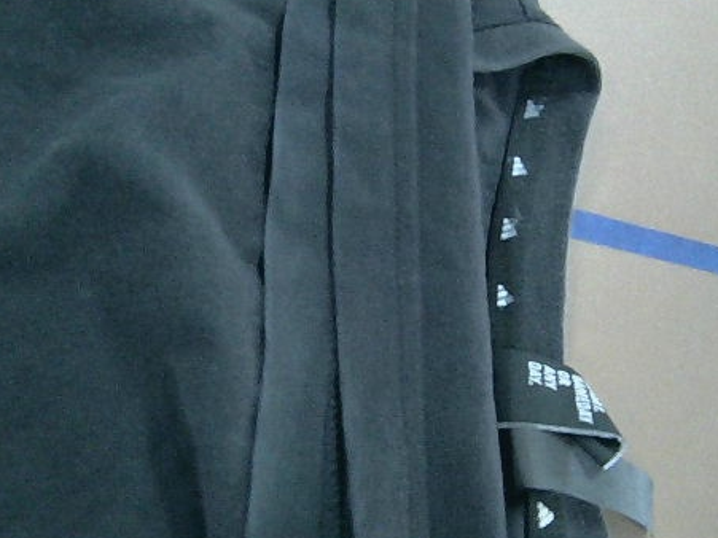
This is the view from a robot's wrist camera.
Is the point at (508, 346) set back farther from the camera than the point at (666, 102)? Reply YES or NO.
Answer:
NO
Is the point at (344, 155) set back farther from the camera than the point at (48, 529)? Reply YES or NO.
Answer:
YES
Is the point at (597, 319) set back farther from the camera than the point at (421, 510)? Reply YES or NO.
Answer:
YES
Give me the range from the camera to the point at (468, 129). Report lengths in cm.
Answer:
~20.3 cm
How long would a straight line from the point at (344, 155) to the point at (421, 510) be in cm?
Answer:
~9.0 cm
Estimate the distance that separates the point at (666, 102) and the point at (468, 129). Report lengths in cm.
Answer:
~9.1 cm
